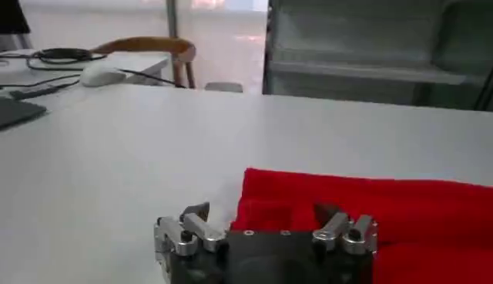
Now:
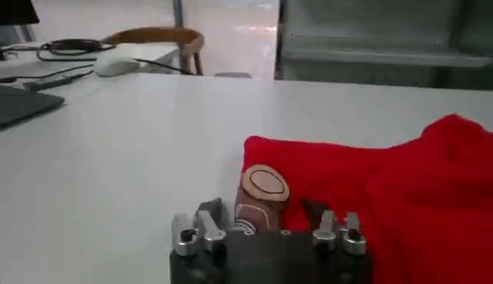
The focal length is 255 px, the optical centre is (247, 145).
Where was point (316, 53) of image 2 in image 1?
[303, 66]
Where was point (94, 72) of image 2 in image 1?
[80, 82]
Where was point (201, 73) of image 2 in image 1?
[192, 82]
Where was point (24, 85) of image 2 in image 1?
[10, 93]
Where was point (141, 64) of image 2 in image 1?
[127, 75]
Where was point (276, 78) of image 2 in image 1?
[264, 90]
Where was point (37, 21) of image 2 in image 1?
[28, 31]
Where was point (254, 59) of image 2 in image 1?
[246, 70]
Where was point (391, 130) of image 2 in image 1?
[353, 145]
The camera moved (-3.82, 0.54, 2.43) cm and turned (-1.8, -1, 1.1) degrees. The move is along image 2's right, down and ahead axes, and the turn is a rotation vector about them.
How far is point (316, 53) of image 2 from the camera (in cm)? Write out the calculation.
In image 1: (303, 66)
Lens distortion: small
Corrected for the turn = (303, 66) rotated by (1.8, 1, -1.1) degrees = (307, 56)
Disparity in x = 307 - 316 = -9 px, too small to triangulate
Estimated depth ≈ 118.3 cm
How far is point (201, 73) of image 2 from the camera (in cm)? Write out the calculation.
In image 1: (192, 82)
Lens distortion: small
Corrected for the turn = (192, 82) rotated by (1.8, 1, -1.1) degrees = (195, 75)
Disparity in x = 195 - 201 = -6 px, too small to triangulate
Estimated depth ≈ 154.0 cm
